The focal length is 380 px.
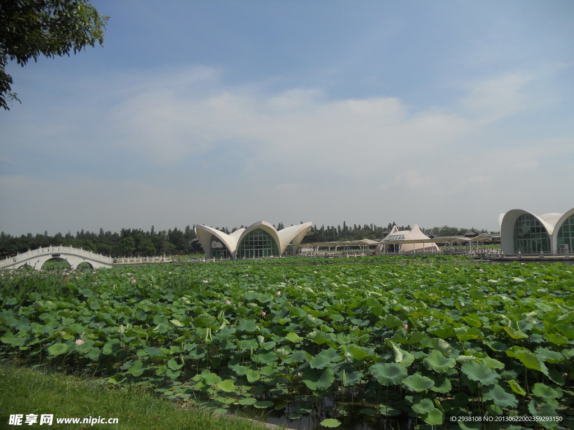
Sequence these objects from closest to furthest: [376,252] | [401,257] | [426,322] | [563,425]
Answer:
[563,425], [426,322], [401,257], [376,252]

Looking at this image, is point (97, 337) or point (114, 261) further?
point (114, 261)

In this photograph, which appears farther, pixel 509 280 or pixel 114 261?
pixel 114 261

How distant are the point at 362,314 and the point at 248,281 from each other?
190 inches

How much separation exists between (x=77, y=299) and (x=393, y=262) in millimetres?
20165

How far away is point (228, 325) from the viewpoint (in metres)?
5.02

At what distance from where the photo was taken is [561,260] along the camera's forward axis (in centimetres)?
2034

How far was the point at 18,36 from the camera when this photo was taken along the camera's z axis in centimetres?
562

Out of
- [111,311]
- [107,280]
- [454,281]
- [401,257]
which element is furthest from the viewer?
[401,257]

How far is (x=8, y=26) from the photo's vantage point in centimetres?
533

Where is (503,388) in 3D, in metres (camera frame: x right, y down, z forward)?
(1.68, 1.35, 2.93)

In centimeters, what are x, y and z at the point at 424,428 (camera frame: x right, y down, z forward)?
(105, 164, 290)

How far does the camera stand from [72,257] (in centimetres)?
2938

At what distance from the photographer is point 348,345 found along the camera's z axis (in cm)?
370

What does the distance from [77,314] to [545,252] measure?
29.3 meters

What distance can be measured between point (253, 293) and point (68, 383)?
275 centimetres

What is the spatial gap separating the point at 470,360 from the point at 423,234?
46704 mm

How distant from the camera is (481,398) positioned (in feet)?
9.60

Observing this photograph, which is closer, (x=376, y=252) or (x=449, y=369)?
(x=449, y=369)

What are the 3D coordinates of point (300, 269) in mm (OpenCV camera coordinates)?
(493, 1943, 13547)

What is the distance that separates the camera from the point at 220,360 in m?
4.21

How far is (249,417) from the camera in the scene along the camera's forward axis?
349cm

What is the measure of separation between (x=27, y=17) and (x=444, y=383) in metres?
7.18
